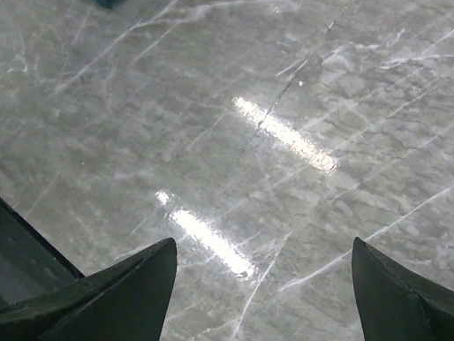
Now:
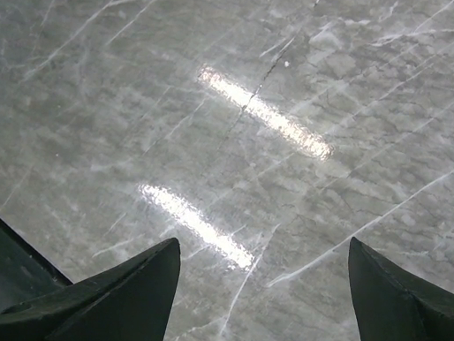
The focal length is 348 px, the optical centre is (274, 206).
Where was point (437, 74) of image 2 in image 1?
[441, 95]
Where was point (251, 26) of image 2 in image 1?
[268, 48]
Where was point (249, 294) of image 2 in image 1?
[262, 298]
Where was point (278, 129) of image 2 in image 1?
[292, 143]
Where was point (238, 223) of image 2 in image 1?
[253, 231]
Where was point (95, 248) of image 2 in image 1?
[117, 252]
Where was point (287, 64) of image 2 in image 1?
[301, 83]
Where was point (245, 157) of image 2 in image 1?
[260, 169]
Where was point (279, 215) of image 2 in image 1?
[291, 223]
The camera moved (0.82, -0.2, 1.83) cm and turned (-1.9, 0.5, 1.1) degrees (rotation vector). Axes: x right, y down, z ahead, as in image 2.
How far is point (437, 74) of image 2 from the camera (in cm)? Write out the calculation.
Match in image 1: (441, 95)
Lens distortion: small
Corrected for the turn = (441, 95) rotated by (1.9, -0.5, -1.1) degrees = (437, 79)
Disparity in y = 79 - 74 = 5 px, too small to triangulate
Depth: about 25.2 cm
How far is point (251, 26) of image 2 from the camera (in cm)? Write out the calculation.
Match in image 1: (268, 48)
Lens distortion: small
Corrected for the turn = (268, 48) rotated by (1.9, -0.5, -1.1) degrees = (262, 34)
Disparity in x = 262 - 251 = 11 px
Pixels from centre = 262 - 274 = -12 px
Depth = (focal length * move right - pixels from centre * move ahead) / disparity = (348 * 0.82 - (-12) * 1.83) / 11 = (285.36 - (-21.96)) / 11 = 307.32 / 11 = 27.9 cm
